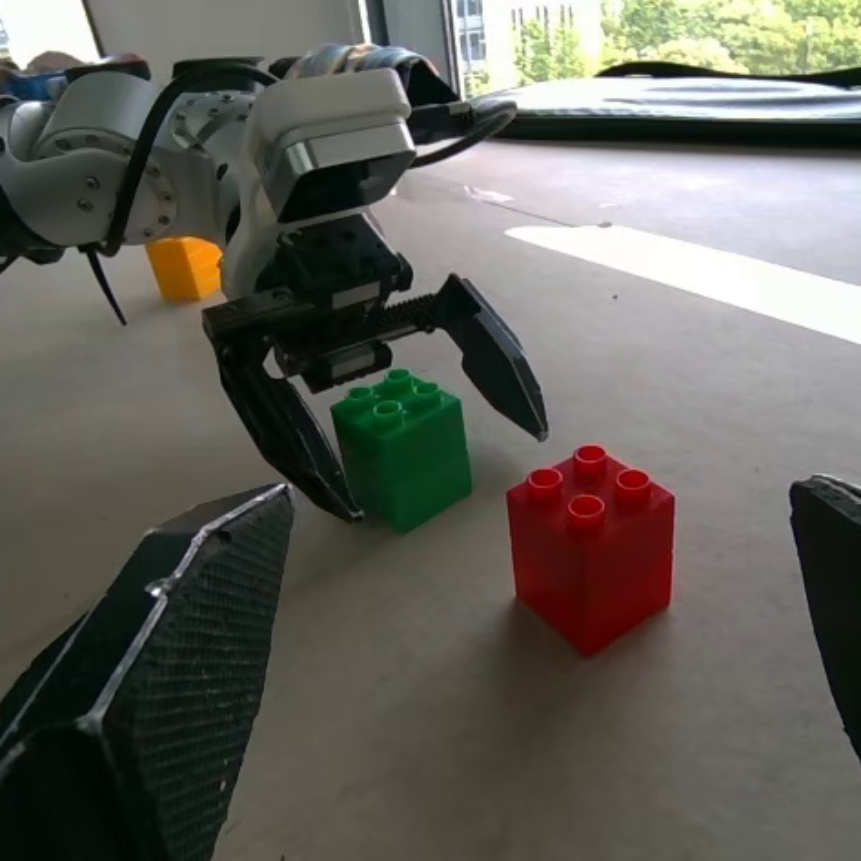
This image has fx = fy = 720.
The estimated depth of the green cube at pixel (397,425) from the camera is 22.1cm.
The camera sees the red cube at pixel (592,523) at a depth of 16.6cm.
The width of the red cube at pixel (592,523) is 4.1cm.
Edge to edge, the green cube at pixel (397,425) spans 4.1cm.
